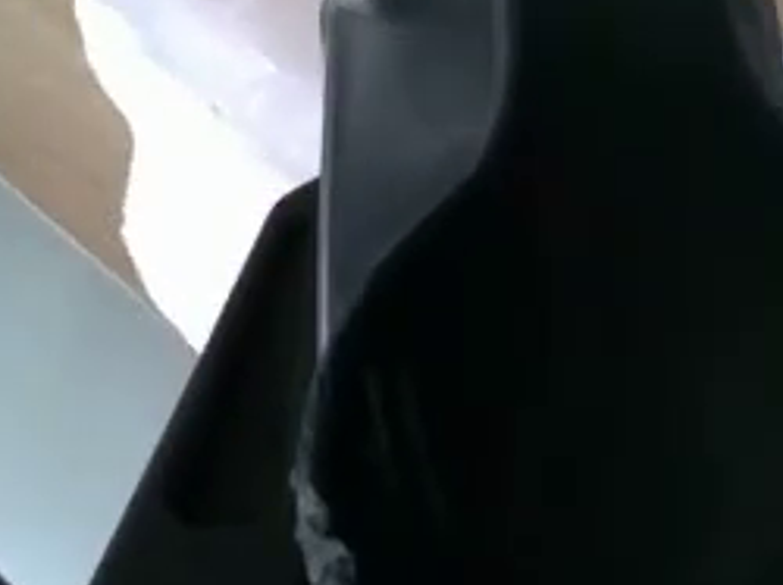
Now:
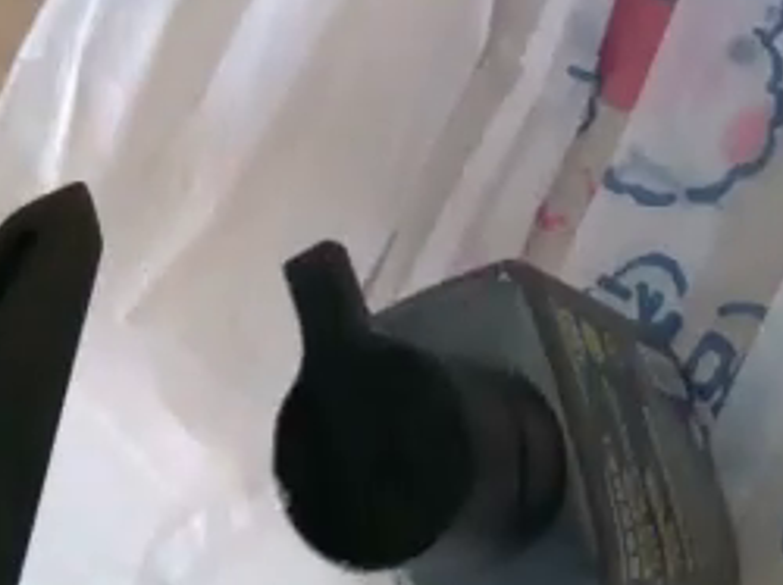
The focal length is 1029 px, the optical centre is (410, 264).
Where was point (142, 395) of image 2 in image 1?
[246, 37]
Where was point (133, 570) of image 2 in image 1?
[249, 93]
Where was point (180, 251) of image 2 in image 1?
out of view
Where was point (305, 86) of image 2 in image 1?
out of view
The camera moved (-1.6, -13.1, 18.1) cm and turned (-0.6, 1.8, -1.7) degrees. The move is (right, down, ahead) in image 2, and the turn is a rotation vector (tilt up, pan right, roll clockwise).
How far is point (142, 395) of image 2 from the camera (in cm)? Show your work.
Same point in image 1: (246, 37)
Lens distortion: small
Corrected for the turn = (246, 37) rotated by (0.6, -1.8, 1.7) degrees = (219, 19)
Shift in y = 19 - 395 = -376 px
Pixels from centre = 19 - 264 = -245 px
Depth = (focal length * move down - pixels from centre * move ahead) / shift = (1029 * (-13.1) - (-245) * 18.1) / (-376) = (-13479.9 - (-4434.5)) / (-376) = -9045.4 / (-376) = 24.1 cm
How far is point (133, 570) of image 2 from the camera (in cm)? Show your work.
Same point in image 1: (249, 93)
Lens distortion: small
Corrected for the turn = (249, 93) rotated by (0.6, -1.8, 1.7) degrees = (221, 76)
Shift in y = 76 - 570 = -494 px
Pixels from centre = 76 - 264 = -188 px
Depth = (focal length * move down - pixels from centre * move ahead) / shift = (1029 * (-13.1) - (-188) * 18.1) / (-494) = (-13479.9 - (-3402.8)) / (-494) = -10077.1 / (-494) = 20.4 cm
